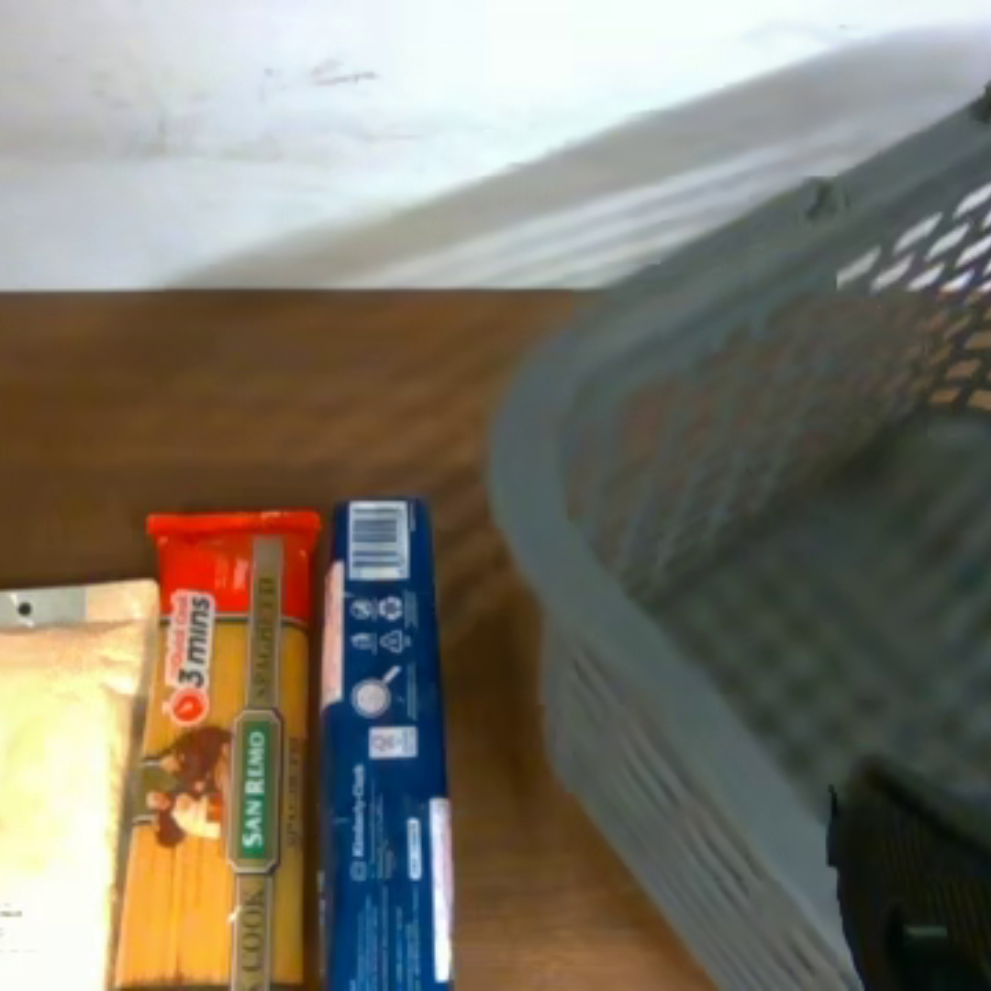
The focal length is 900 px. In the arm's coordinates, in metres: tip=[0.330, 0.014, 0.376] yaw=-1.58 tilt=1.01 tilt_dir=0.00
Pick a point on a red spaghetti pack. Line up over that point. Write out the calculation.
Red spaghetti pack: at (238, 744)
Spot straight below the gripper: (399, 990)
Offset right in the picture ≈ -0.084 m
Offset up in the picture ≈ 0.110 m
Picture right, in the arm's axes = (cos(yaw), sin(yaw)) = (cos(-1.58), sin(-1.58)) = (-0.009, -1.000)
Picture up, in the arm's axes = (-sin(yaw), cos(yaw)) = (1.000, -0.009)
Move = offset right · picture right + offset up · picture up = -0.084 · (-0.009, -1.000) + 0.110 · (1.000, -0.009) = (0.111, 0.083) m
Target = tip + move = (0.330, 0.014) + (0.111, 0.083) = (0.441, 0.097) m
Distance to move = √(0.111² + 0.083²) = 0.139 m
Lined up before moving (within 0.02 m)? 0.139 ≥ 0.02, so no
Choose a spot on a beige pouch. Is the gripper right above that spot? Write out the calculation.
Beige pouch: at (12, 744)
Spot straight below the gripper: (399, 990)
Offset right in the picture ≈ -0.205 m
Offset up in the picture ≈ 0.111 m
Picture right, in the arm's axes = (cos(yaw), sin(yaw)) = (cos(-1.58), sin(-1.58)) = (-0.009, -1.000)
Picture up, in the arm's axes = (-sin(yaw), cos(yaw)) = (1.000, -0.009)
Move = offset right · picture right + offset up · picture up = -0.205 · (-0.009, -1.000) + 0.111 · (1.000, -0.009) = (0.113, 0.204) m
Target = tip + move = (0.330, 0.014) + (0.113, 0.204) = (0.443, 0.218) m
Distance to move = √(0.113² + 0.204²) = 0.233 m
Lined up (within 0.02 m)? 0.233 ≥ 0.02, so no
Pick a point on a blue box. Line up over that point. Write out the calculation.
Blue box: at (375, 744)
Spot straight below the gripper: (399, 990)
Offset right in the picture ≈ -0.012 m
Offset up in the picture ≈ 0.099 m
Picture right, in the arm's axes = (cos(yaw), sin(yaw)) = (cos(-1.58), sin(-1.58)) = (-0.009, -1.000)
Picture up, in the arm's axes = (-sin(yaw), cos(yaw)) = (1.000, -0.009)
Move = offset right · picture right + offset up · picture up = -0.012 · (-0.009, -1.000) + 0.099 · (1.000, -0.009) = (0.099, 0.011) m
Target = tip + move = (0.330, 0.014) + (0.099, 0.011) = (0.429, 0.025) m
Distance to move = √(0.099² + 0.011²) = 0.100 m
Lined up before moving (within 0.02 m)? 0.100 ≥ 0.02, so no
